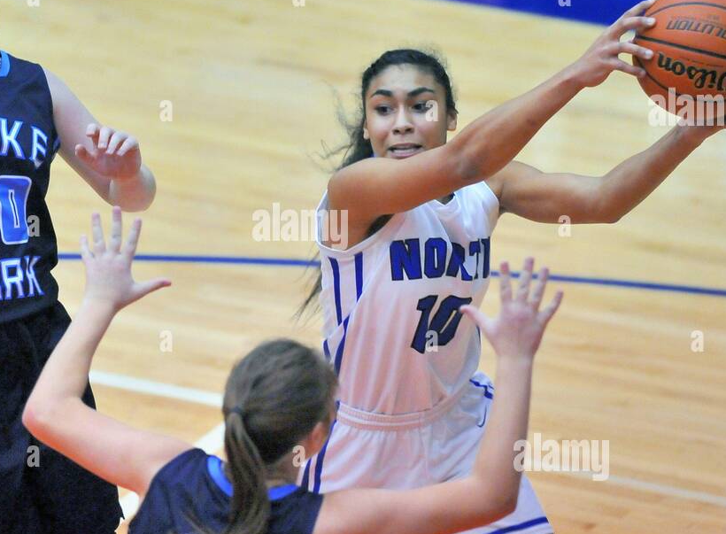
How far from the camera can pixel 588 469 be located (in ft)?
34.6

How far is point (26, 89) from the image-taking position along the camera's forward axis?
24.0 ft

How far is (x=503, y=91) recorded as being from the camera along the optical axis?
1647 centimetres

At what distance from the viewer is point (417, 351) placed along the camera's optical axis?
7554mm

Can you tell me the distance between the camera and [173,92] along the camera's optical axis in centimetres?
1630

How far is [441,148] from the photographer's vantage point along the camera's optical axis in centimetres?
677

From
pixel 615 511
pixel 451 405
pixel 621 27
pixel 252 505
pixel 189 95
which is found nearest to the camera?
pixel 252 505

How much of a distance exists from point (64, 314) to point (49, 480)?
0.43 metres

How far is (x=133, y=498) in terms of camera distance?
9.93 metres

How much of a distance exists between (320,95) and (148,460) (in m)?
10.9

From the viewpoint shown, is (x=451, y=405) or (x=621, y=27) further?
(x=451, y=405)

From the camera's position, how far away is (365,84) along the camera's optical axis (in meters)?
7.72

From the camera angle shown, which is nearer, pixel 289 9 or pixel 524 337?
pixel 524 337

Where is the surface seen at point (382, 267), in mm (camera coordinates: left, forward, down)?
(-45, 7545, 2)

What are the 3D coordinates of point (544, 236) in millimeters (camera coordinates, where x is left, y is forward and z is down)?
(-746, 13813, -124)

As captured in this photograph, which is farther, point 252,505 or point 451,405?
point 451,405

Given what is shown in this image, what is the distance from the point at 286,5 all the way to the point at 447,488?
1348cm

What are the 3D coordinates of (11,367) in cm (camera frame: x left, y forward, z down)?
(76, 722, 22)

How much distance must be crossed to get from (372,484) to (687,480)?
2942mm

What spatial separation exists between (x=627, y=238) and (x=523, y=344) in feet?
27.8

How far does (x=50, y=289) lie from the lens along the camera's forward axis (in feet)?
24.1

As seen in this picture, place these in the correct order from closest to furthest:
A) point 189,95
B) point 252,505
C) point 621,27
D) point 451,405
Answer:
point 252,505 → point 621,27 → point 451,405 → point 189,95

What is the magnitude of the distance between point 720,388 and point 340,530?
6.21 m
